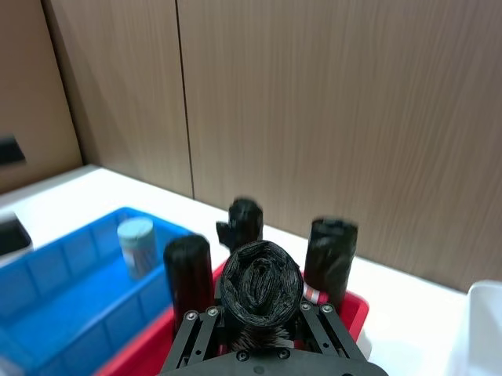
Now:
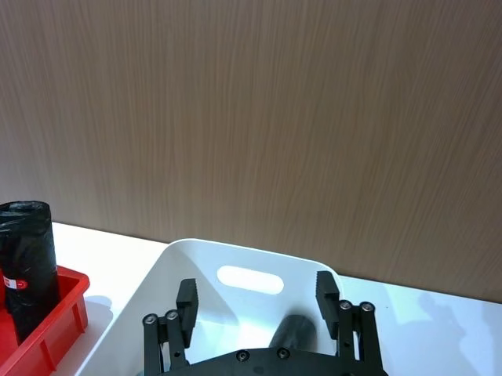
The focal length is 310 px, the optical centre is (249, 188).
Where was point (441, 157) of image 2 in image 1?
out of view
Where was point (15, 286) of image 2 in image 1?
[316, 298]
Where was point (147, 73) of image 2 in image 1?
[435, 91]
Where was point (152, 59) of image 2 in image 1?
[447, 76]
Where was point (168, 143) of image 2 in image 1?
[437, 167]
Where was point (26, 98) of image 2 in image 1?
[290, 116]
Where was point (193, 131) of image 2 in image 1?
[477, 156]
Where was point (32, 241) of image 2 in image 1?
[345, 259]
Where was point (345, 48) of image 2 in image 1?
out of view
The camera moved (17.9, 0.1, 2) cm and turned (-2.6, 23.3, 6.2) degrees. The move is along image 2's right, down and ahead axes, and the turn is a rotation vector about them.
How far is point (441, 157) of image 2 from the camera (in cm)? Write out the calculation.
Match in image 1: out of view, so can't triangulate
Depth by eye ~ 38.4 cm
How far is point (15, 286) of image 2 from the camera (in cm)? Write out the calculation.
Match in image 1: (316, 298)
Lens distortion: small
With the camera's turn undone = (316, 298) rotated by (2.6, -23.3, -6.2) degrees = (199, 280)
Disparity in x = 199 - 15 = 184 px
Pixels from centre = 199 - 249 = -50 px
Depth = (focal length * move right - pixels from centre * move ahead) / disparity = (310 * 17.9 - (-50) * 2) / 184 = (5549 - (-100)) / 184 = 5649 / 184 = 30.7 cm
